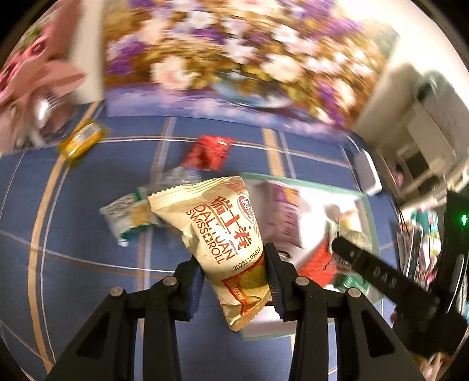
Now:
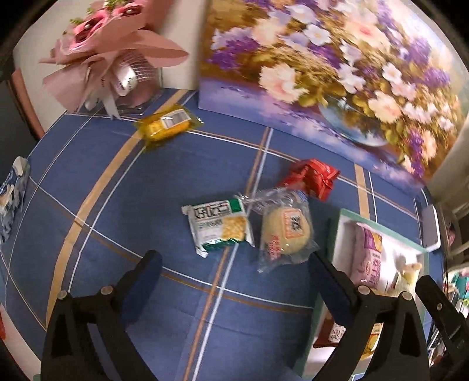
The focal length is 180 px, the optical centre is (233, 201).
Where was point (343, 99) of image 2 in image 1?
[234, 71]
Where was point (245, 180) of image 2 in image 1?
[149, 171]
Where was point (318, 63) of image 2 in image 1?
[203, 45]
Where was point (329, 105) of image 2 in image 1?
[222, 80]
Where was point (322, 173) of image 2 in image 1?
[213, 145]
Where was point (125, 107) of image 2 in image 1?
[50, 134]
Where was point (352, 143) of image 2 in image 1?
[254, 109]
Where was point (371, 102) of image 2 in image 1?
[265, 66]
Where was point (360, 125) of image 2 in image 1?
[257, 90]
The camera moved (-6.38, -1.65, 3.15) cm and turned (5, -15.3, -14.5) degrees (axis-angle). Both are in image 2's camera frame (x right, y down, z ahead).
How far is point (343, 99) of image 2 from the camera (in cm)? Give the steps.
In image 1: (234, 71)
Lens distortion: too large to triangulate
Estimated depth ≈ 23.5 cm
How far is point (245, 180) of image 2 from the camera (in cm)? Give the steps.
In image 1: (149, 171)
Lens distortion: too large to triangulate
Estimated depth ≈ 26.0 cm
